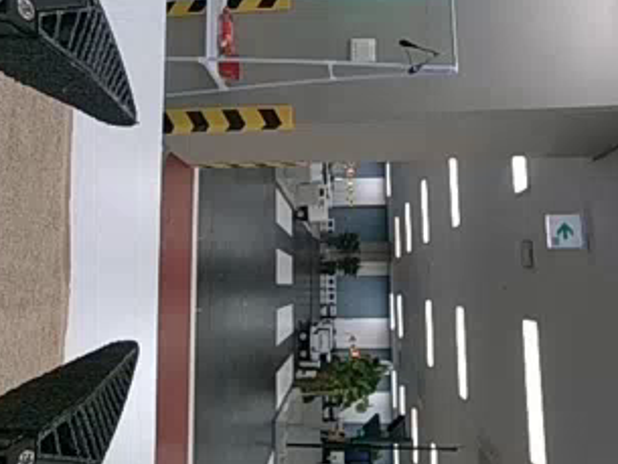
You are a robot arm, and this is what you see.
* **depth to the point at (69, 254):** 0.4 m
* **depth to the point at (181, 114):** 2.3 m
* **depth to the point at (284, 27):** 2.3 m
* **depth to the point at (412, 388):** 8.8 m
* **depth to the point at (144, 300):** 0.6 m
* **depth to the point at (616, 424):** 2.7 m
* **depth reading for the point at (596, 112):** 2.1 m
